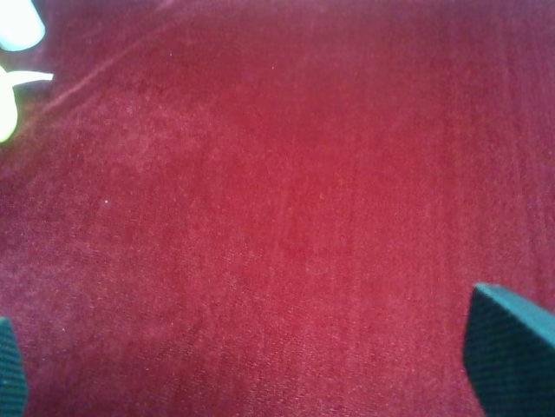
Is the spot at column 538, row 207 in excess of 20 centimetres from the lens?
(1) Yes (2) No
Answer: 1
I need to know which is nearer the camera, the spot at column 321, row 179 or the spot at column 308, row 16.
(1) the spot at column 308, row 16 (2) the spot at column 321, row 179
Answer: 2
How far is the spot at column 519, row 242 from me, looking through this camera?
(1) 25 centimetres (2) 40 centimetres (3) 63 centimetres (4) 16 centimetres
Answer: 2
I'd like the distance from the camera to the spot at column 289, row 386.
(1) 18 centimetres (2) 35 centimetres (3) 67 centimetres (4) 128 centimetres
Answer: 2
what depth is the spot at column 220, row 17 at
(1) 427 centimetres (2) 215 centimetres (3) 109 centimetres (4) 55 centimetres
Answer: 4
